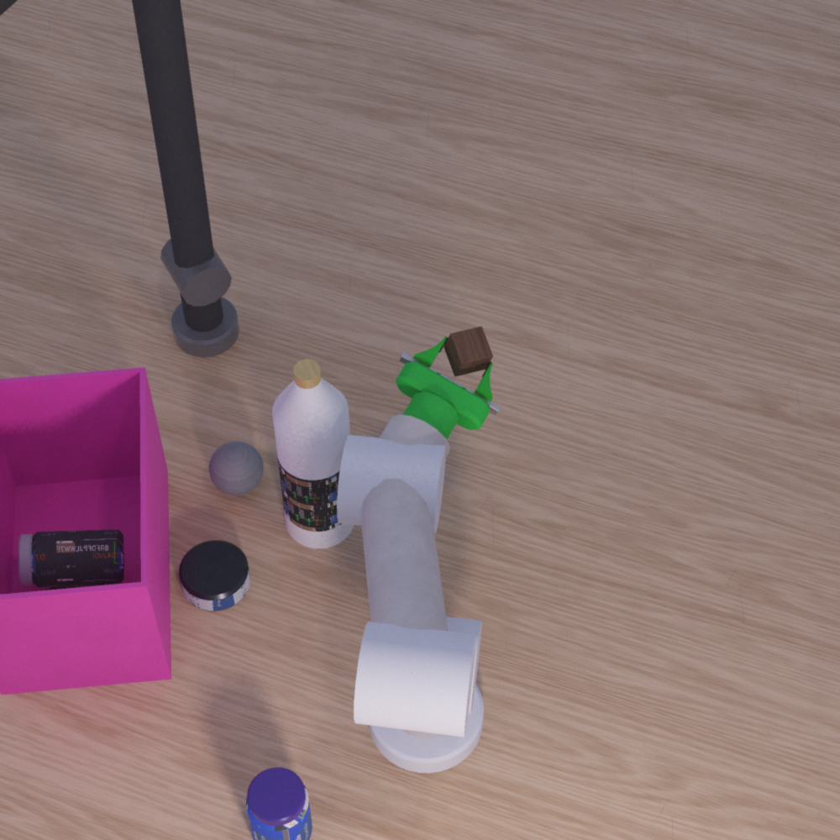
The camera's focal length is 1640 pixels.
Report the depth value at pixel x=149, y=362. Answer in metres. 2.23 meters.
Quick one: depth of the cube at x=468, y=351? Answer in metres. 1.93 meters.
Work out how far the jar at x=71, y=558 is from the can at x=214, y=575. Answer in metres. 0.17 meters.
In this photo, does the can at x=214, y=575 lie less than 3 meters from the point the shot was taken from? Yes.
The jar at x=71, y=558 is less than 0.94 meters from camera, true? No.
